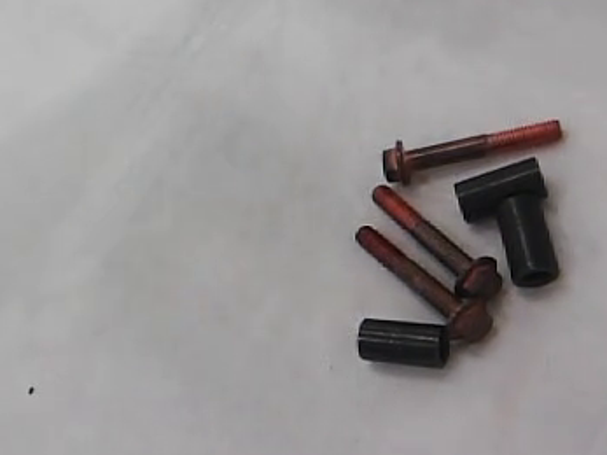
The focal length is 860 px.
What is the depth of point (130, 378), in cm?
41.3
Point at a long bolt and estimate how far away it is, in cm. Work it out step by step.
Location: (404, 163)
Edge pixels: (384, 168), (549, 120)
Size in pixels = sqrt((549 - 384)**2 + (168 - 120)**2) = 172 px
True size ~ 7.0 cm
Depth = focal length * true size / size in pixels = 860 * 7.0 / 172 = 35.0 cm
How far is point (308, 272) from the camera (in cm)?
39.2
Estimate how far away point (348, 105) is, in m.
0.417
